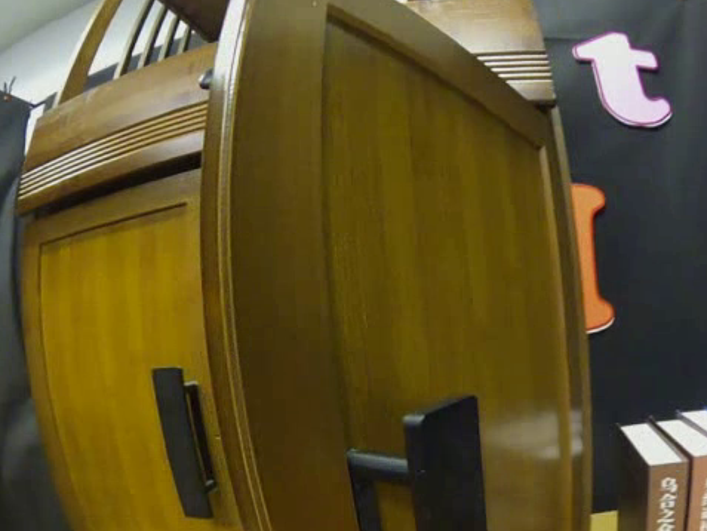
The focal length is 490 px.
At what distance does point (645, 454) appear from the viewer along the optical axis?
0.365 meters

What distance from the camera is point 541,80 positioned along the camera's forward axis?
0.360m

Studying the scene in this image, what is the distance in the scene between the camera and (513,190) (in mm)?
300

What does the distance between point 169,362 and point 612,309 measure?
2.495ft

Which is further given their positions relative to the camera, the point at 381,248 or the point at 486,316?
the point at 486,316

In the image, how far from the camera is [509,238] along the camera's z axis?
0.934 ft

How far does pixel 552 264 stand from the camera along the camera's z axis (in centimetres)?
33.9

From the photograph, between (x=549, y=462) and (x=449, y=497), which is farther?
(x=549, y=462)

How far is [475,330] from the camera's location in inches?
9.28

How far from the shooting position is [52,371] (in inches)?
18.12

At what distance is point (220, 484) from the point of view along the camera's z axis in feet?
1.319

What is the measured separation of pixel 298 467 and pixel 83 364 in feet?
1.383

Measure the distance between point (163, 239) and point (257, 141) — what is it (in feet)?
1.080

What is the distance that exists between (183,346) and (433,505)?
0.366m

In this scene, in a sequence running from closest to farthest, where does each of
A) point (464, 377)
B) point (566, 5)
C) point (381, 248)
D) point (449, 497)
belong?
point (449, 497) < point (381, 248) < point (464, 377) < point (566, 5)

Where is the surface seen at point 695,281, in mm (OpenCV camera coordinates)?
(658, 5, 751)

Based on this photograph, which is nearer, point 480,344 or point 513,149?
point 480,344

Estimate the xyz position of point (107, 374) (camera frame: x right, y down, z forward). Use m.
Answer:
(-0.265, 0.114, 0.441)

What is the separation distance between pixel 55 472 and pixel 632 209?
3.514ft

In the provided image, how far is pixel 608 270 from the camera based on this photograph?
809 mm

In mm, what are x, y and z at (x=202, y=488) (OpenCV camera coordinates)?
(-149, 220, 375)

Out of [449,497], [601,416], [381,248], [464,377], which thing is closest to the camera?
[449,497]

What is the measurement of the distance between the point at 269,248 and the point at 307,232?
1.7 centimetres
